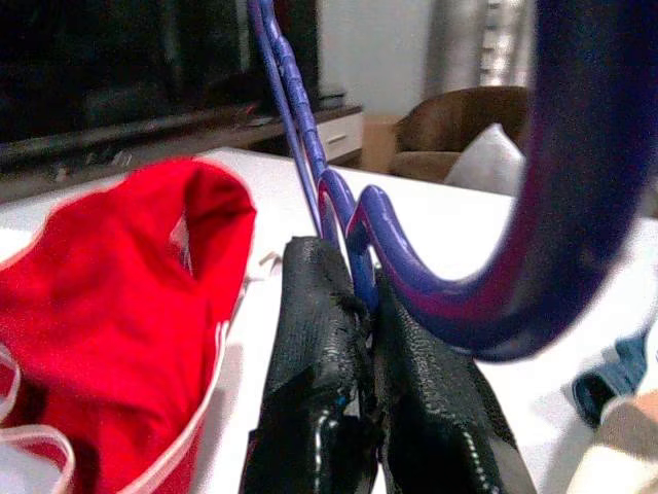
[request] please estimate depth for the point at [635, 203]
Reply in plain English.
[reply] From the look of it, the point at [635, 203] is 4.9 cm from the camera.
[request] Distance from camera: which is greater, the point at [313, 255] or the point at [527, 393]? Reply in plain English.
[reply] Measured from the camera, the farther of the point at [313, 255] and the point at [527, 393] is the point at [527, 393].
[request] camera to the point at [200, 184] distance pls
Reply in plain English.
[reply] From where the picture was taken, the point at [200, 184] is about 38.5 cm away.
